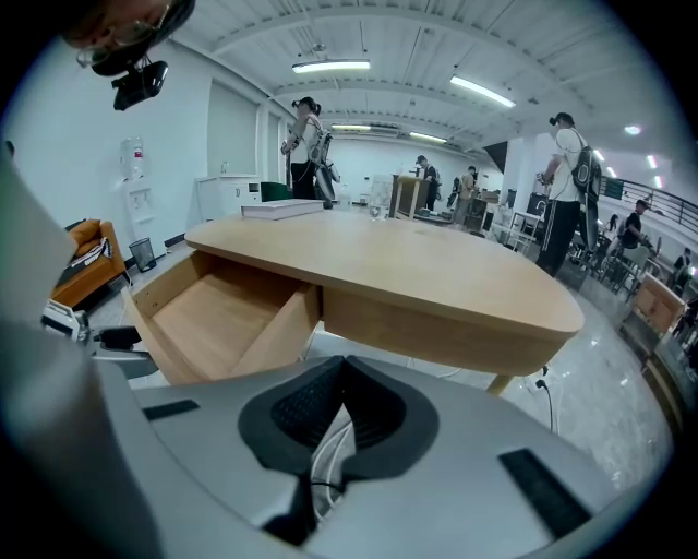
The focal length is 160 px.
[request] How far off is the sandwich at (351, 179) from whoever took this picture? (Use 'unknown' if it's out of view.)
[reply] unknown
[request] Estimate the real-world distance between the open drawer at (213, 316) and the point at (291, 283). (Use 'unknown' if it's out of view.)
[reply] 16.4 cm
